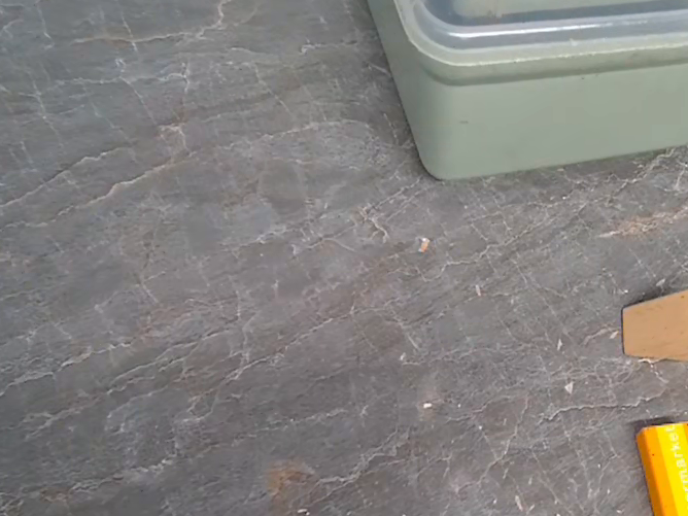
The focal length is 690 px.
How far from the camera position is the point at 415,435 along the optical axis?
0.35 metres

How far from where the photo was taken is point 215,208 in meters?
0.42

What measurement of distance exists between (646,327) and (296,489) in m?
0.20

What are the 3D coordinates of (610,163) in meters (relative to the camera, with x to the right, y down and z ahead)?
(0.169, -0.059, 0.426)

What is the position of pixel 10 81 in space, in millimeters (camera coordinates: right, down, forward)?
(-167, -84, 461)

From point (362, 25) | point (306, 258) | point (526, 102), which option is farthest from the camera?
point (362, 25)

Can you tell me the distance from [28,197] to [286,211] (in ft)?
0.41

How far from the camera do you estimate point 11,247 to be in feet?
1.34

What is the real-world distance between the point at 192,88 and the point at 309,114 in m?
0.07

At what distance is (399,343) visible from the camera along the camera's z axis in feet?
1.22

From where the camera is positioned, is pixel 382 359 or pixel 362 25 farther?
pixel 362 25

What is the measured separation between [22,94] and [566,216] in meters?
0.30

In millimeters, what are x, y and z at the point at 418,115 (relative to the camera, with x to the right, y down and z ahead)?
(43, -70, 383)

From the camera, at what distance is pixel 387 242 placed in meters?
0.40

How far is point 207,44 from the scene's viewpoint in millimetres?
474

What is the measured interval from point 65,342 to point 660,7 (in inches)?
12.82

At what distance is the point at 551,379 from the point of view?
13.98 inches

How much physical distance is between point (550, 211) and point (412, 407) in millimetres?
144

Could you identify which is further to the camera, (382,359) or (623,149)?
(623,149)

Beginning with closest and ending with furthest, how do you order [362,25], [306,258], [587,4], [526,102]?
[587,4]
[526,102]
[306,258]
[362,25]

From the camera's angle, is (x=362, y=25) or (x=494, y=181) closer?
(x=494, y=181)

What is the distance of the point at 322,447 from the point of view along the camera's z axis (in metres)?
0.35

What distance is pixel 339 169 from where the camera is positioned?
1.405 ft
